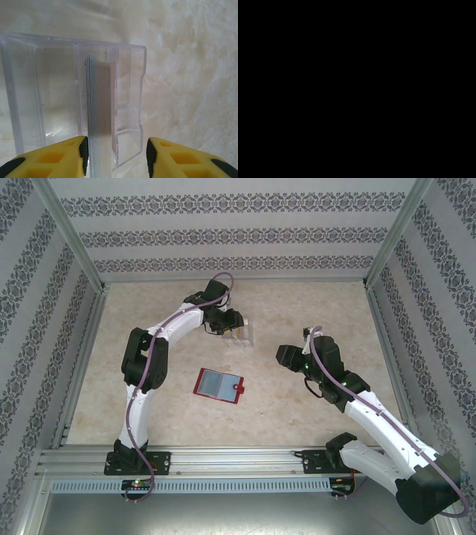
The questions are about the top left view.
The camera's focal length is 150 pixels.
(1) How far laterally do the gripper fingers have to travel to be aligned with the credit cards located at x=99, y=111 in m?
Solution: 0.011 m to the left.
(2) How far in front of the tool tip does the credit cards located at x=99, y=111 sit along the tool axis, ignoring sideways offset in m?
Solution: 0.008 m.
